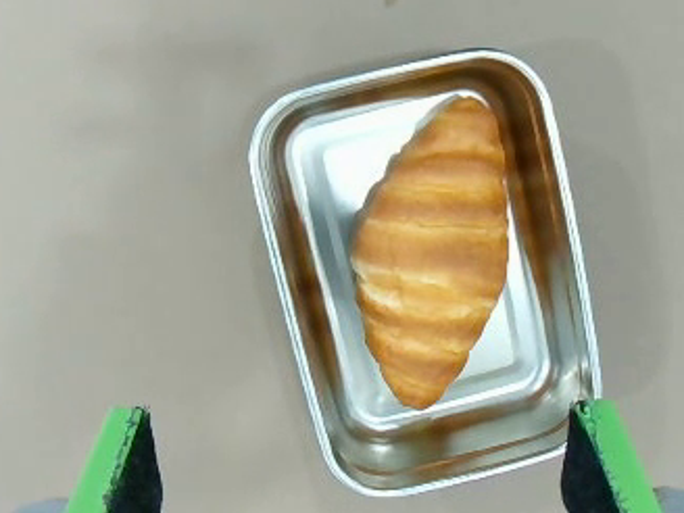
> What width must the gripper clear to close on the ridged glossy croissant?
6.8 cm
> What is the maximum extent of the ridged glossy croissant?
13.1 cm
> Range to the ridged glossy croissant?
32.0 cm
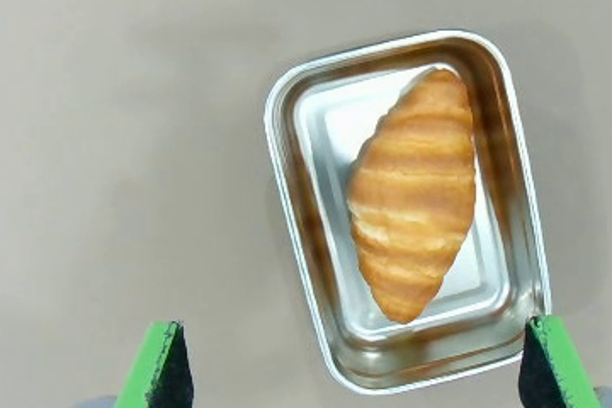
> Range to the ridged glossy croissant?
32.0 cm
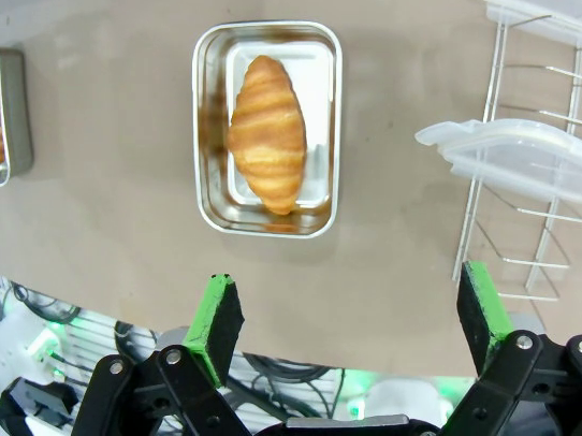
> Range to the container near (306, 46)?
35.1 cm
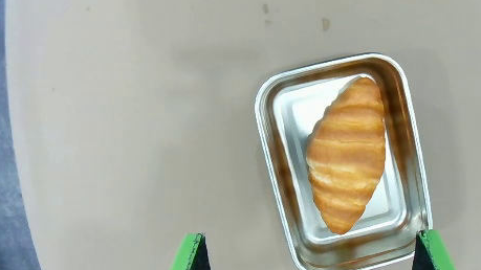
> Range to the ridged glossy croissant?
31.9 cm
